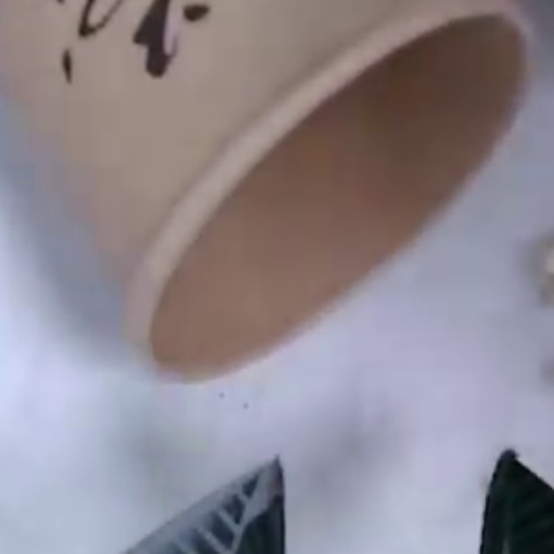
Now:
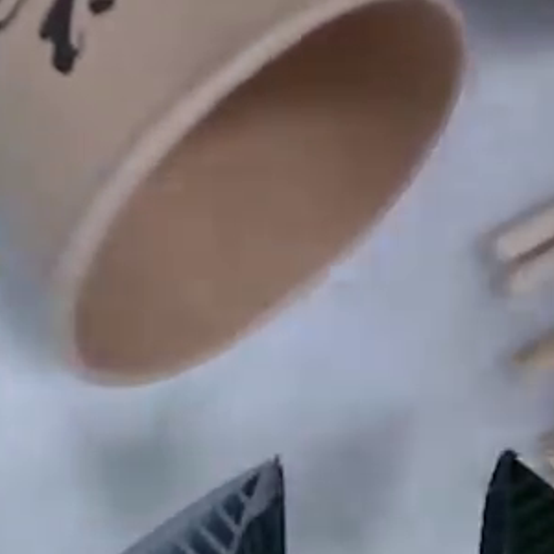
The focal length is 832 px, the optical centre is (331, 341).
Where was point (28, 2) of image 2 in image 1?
[123, 8]
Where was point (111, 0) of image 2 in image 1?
[206, 9]
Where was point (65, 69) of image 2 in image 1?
[158, 72]
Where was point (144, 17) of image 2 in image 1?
[237, 26]
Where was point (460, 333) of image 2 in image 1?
[507, 342]
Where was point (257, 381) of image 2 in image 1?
[303, 383]
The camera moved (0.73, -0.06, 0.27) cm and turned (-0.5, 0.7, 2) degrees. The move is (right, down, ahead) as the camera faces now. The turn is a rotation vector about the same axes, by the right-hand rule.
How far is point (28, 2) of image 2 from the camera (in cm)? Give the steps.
In image 1: (123, 8)
Lens distortion: small
Without the rotation = (123, 8) rotated by (0.5, -0.7, -2) degrees = (100, 6)
Disparity in x = 100 − 28 = 72 px
Pixels from centre = 100 − 331 = -231 px
Depth = (focal length × move right − pixels from centre × move ahead) / disparity = (832 × 0.73 − (-231) × 0.27) / 72 = (607.36 − (-62.37)) / 72 = 669.73 / 72 = 9.3 cm
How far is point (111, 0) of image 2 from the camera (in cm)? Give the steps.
In image 1: (206, 9)
Lens distortion: small
Without the rotation = (206, 9) rotated by (0.5, -0.7, -2) degrees = (183, 5)
Disparity in x = 183 − 111 = 72 px
Pixels from centre = 183 − 331 = -148 px
Depth = (focal length × move right − pixels from centre × move ahead) / disparity = (832 × 0.73 − (-148) × 0.27) / 72 = (607.36 − (-39.96)) / 72 = 647.32 / 72 = 9.0 cm
